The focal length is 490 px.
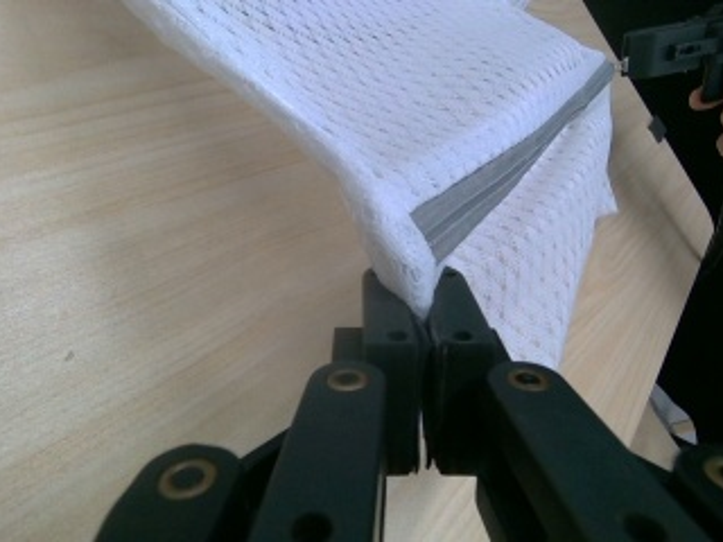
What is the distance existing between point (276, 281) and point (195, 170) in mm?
44

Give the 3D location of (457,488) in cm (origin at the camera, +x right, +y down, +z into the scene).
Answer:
(3.5, 7.9, 17.7)

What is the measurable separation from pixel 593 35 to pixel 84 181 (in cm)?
54.1

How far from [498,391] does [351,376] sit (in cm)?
2.1

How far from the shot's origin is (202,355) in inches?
5.36

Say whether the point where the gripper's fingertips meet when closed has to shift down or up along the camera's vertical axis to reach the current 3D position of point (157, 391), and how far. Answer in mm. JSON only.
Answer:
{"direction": "down", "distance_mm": 24}

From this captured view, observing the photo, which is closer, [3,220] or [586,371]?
[3,220]

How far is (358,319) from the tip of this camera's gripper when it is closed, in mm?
60

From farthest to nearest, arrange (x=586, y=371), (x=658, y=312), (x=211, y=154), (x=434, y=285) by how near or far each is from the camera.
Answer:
(x=658, y=312) → (x=586, y=371) → (x=211, y=154) → (x=434, y=285)

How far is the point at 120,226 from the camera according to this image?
5.35 inches

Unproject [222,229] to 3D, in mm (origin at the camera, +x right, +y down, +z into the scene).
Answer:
(-44, -13, 154)

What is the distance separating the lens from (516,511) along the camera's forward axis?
0.066m

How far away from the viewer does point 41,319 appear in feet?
0.382

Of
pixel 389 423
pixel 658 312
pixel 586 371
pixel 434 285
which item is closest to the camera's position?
pixel 389 423

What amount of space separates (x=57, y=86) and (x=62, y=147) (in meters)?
0.020

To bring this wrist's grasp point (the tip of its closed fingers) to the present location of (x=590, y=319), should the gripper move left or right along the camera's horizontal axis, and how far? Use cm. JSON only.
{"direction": "right", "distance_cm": 11.5}

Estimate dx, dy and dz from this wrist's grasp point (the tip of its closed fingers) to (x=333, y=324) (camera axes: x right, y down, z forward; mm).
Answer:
(-19, 10, 52)

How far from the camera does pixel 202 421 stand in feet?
0.427

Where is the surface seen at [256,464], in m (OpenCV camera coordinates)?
(-0.014, 0.026, 0.065)

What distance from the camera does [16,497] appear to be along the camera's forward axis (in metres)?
0.103

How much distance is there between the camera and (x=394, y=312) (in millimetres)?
90

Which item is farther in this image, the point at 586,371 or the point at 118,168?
the point at 586,371

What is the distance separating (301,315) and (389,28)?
142 millimetres

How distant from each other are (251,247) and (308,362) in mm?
41

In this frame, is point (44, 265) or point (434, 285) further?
point (44, 265)

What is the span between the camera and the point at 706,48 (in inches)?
10.18

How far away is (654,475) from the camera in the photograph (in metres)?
0.058
